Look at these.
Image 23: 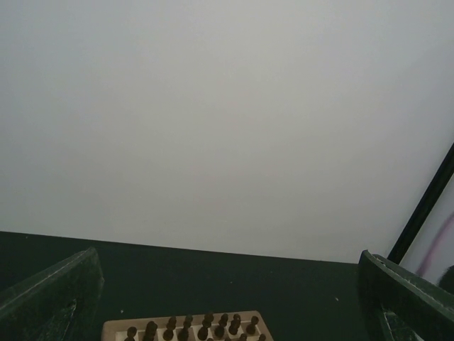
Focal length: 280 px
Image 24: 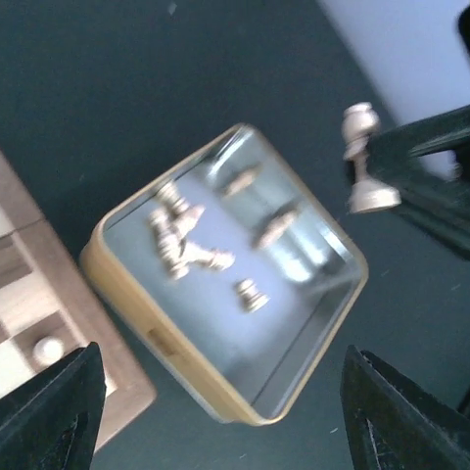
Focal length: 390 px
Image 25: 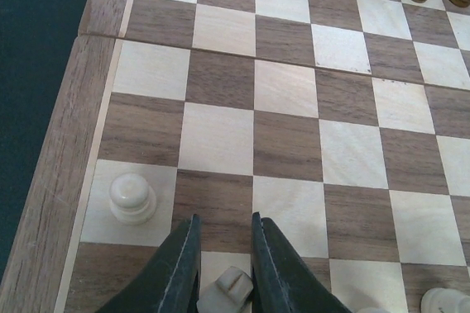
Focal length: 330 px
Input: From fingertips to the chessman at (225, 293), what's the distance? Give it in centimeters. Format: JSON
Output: {"answer_cm": 1.8}
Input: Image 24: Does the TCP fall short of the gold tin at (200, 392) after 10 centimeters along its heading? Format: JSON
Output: {"answer": true}
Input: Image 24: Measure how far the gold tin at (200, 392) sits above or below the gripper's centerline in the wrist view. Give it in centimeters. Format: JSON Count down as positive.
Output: {"down_cm": 15.2}
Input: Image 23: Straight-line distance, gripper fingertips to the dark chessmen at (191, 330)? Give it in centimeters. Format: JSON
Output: {"answer_cm": 44.7}
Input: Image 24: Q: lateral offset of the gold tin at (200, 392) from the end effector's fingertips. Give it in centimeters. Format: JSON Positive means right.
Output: {"right_cm": -1.8}
